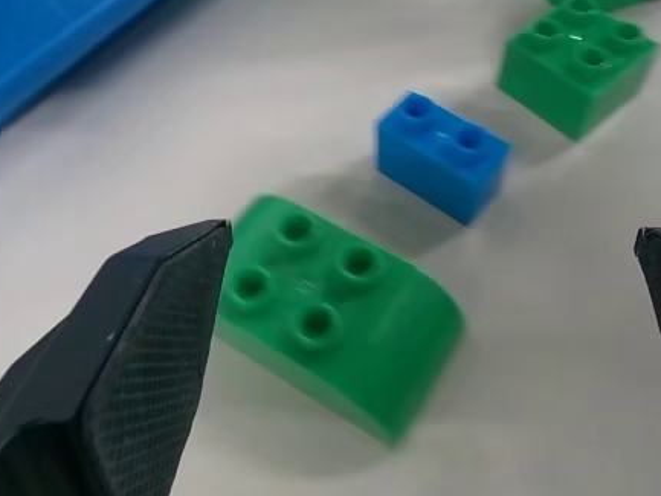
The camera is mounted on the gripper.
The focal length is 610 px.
Q: Is the small blue block at pixel (448,159) too wide to fit between gripper fingers opened all the way to 6 cm?
(A) Yes
(B) No
A: B
Q: Which horizontal direction should the small blue block at pixel (448,159) be moved so that it is in the centre of the image, not off to one side?
(A) right
(B) left
A: B
